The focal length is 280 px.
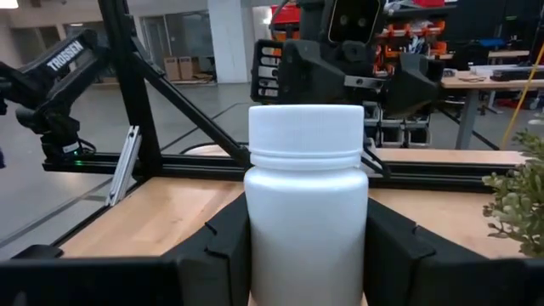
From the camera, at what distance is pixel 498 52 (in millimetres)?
3112

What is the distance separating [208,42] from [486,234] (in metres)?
5.505

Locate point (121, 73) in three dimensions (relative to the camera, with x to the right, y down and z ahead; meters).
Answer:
(-0.262, -0.139, 0.472)

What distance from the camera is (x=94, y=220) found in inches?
16.50

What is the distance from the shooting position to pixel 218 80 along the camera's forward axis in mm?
5340

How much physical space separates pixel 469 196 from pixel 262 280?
448 millimetres

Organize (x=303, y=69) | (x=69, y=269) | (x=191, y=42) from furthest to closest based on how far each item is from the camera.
(x=191, y=42), (x=303, y=69), (x=69, y=269)

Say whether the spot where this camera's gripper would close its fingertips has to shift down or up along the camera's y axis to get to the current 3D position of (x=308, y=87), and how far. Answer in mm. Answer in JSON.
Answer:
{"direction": "up", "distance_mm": 73}

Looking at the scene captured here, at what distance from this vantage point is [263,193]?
0.079m

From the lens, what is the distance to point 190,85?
5302 millimetres

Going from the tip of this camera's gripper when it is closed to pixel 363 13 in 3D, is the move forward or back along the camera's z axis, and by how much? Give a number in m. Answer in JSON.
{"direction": "forward", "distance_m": 0.147}

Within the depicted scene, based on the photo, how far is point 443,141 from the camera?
2452mm

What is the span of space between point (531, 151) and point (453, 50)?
3.512m

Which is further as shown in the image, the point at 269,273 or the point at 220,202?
the point at 220,202

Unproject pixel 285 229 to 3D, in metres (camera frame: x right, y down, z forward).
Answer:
(0.003, 0.021, 0.077)

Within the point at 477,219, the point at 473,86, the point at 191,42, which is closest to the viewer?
the point at 477,219

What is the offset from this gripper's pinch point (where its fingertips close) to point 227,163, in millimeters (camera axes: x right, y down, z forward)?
(-100, 0, 434)

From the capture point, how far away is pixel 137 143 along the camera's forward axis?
50.6 centimetres

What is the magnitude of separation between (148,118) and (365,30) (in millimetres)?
412

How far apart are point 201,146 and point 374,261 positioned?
2.067 ft

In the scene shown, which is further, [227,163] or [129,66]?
[227,163]

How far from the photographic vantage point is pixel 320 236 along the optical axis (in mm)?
76

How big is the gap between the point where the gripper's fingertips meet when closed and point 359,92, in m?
0.187

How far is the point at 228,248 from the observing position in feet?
0.206

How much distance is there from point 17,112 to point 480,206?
832mm

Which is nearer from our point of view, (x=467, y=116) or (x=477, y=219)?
(x=477, y=219)

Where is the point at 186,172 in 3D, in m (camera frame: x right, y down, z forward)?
(-0.170, 0.035, 0.540)
